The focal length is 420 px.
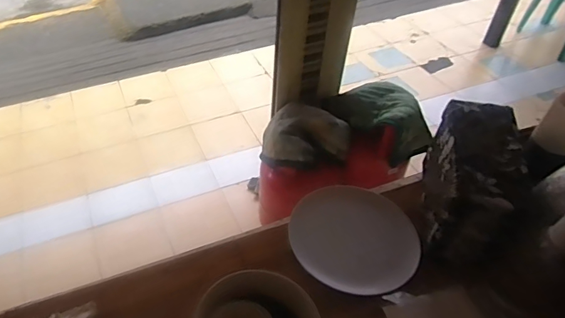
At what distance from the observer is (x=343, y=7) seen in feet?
4.473

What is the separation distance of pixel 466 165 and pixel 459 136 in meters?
0.058

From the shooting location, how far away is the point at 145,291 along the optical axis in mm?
662

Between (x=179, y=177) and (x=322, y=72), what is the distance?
0.840m

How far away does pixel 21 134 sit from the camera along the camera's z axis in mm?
2092

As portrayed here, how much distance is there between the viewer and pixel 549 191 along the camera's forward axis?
657 mm

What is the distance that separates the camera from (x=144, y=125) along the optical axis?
7.288ft

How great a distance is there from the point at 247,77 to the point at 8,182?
1.456m

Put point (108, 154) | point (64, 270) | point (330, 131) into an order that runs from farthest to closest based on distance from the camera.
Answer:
point (108, 154) → point (64, 270) → point (330, 131)

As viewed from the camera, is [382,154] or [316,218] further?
[382,154]

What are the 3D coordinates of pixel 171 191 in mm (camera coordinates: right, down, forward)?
(-518, 150, 1871)

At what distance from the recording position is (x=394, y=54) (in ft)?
8.803

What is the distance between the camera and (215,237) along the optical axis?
170.5 centimetres

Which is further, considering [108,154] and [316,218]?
[108,154]

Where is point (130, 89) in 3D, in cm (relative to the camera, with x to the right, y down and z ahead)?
(-90.6, -41.6, 237.0)

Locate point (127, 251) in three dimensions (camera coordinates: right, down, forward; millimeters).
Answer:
(-650, 390, 1661)

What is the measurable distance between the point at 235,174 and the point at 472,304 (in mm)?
1344

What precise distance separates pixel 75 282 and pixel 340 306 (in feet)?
4.212

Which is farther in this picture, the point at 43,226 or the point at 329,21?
the point at 43,226

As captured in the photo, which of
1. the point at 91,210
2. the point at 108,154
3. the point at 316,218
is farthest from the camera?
the point at 108,154

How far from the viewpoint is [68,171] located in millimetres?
2026

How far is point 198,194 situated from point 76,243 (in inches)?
22.36

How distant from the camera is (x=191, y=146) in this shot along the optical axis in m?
2.104
